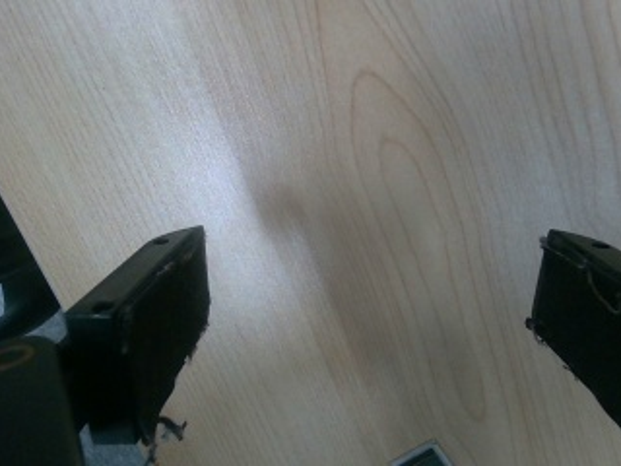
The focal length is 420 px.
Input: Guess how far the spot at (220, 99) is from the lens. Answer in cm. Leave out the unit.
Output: 13.3
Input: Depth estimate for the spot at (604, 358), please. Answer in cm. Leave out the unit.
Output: 7.5
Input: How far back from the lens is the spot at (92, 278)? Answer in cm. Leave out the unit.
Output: 14.8
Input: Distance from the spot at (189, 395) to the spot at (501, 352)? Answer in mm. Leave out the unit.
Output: 112
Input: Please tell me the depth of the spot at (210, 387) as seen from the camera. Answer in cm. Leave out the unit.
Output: 15.4
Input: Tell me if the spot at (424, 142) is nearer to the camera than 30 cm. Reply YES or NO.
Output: YES
